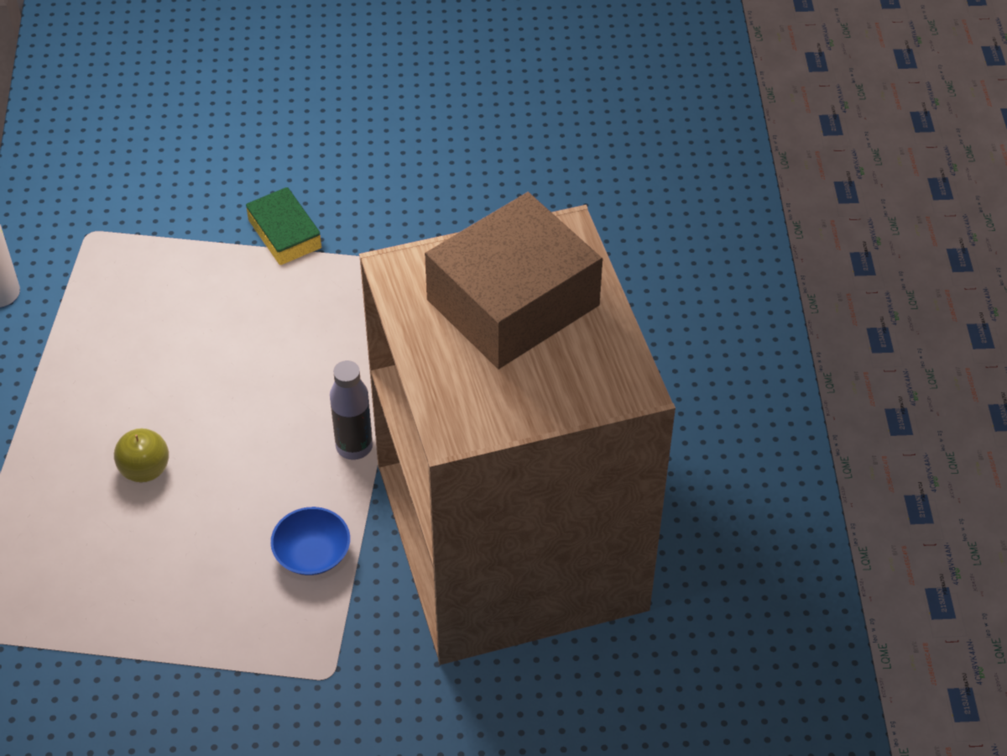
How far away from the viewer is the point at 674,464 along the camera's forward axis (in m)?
2.202

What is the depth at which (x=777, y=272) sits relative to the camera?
2.388 meters

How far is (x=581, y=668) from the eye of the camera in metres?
2.035

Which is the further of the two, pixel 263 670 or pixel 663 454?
pixel 263 670

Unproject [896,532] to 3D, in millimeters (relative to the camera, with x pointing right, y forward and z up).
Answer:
(627, 2951, -247)

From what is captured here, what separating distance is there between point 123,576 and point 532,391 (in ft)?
1.951

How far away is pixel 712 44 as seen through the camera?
8.702ft

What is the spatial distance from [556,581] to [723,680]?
22.4cm

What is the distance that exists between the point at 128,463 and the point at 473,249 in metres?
0.571

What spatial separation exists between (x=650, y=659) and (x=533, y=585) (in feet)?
0.583

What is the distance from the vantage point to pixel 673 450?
2.215 m

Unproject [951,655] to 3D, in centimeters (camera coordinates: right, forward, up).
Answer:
(68.1, 281.5, -42.2)

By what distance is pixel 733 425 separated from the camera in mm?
2238

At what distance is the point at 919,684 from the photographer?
2785 mm

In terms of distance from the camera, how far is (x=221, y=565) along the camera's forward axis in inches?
83.18

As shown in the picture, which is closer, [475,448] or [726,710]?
[475,448]

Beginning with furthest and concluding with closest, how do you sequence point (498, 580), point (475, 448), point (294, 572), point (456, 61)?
point (456, 61), point (294, 572), point (498, 580), point (475, 448)
